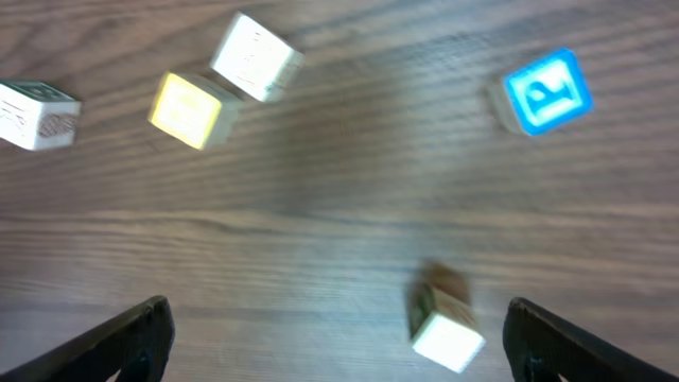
The distance from the fingertips to the pale cream wooden cube at (449, 341) is 0.126 metres.
The side-to-side move that centers the gripper on the yellow wooden cube at (194, 110) is 0.073 metres left.
In the gripper frame, the vertical correction needed to align with the yellow wooden cube at (194, 110) is 0.035 metres up.
In gripper coordinates, the vertical delta from the gripper's pointing axis to the blue-lettered cream block at (541, 96) is 0.046 metres up.
